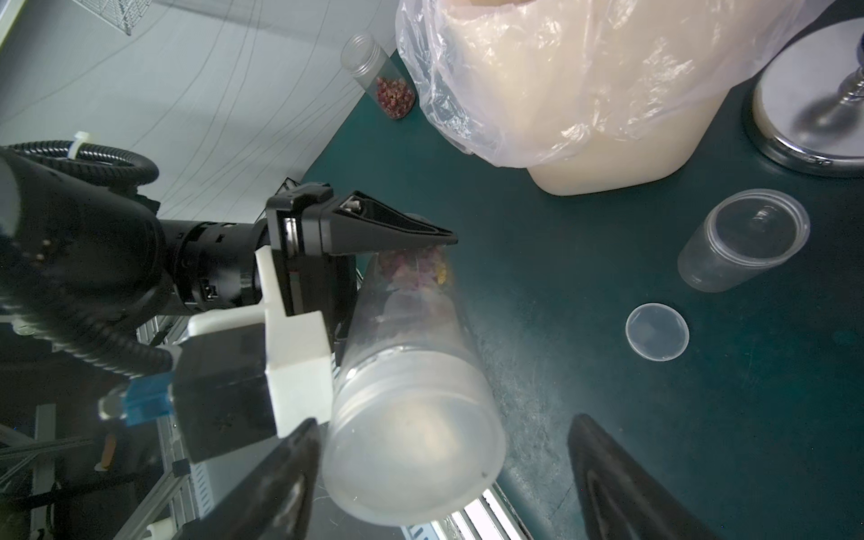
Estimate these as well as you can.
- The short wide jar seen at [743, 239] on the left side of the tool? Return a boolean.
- False
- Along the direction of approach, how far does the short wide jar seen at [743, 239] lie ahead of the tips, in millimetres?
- About 155mm, forward only.
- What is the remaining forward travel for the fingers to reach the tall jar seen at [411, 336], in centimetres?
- 1.6cm or so.
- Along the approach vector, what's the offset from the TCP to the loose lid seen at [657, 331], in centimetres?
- Close to 19.6cm.
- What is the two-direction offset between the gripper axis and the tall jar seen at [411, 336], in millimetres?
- The alignment correction needed for the tall jar seen at [411, 336] in the gripper's own frame is 11mm to the left and 24mm up.
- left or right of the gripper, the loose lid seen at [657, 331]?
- The answer is right.
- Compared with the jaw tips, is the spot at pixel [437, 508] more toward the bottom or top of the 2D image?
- The spot at pixel [437, 508] is nearer the bottom of the 2D image than the jaw tips.
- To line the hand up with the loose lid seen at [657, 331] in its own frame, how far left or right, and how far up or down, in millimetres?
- Move the gripper 225mm to the right and 116mm down.
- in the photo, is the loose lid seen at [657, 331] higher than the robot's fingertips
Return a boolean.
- True.
